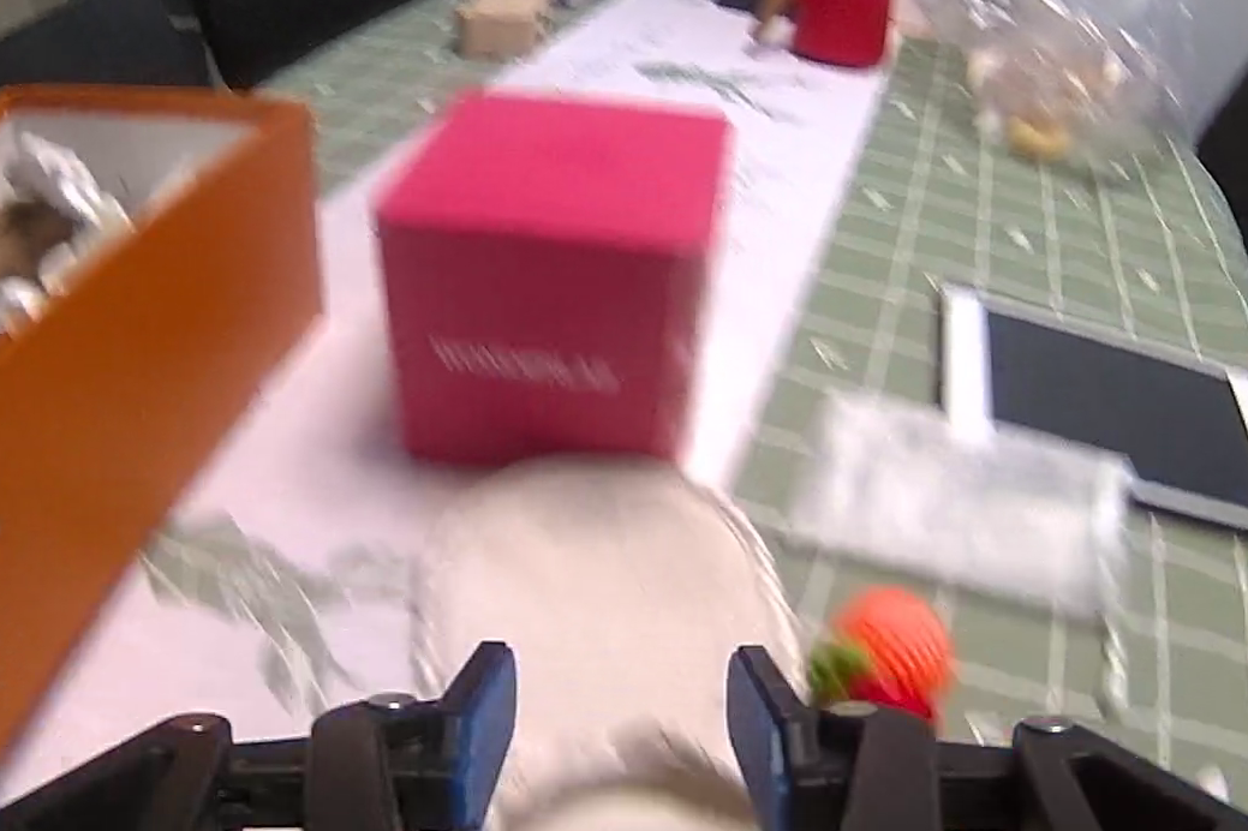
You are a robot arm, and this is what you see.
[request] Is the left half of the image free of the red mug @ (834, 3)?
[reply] yes
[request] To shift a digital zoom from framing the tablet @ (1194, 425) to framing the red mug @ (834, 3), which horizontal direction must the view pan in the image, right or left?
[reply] left
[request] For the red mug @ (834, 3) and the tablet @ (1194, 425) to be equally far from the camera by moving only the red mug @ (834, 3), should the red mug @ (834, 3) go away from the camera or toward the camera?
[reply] toward the camera
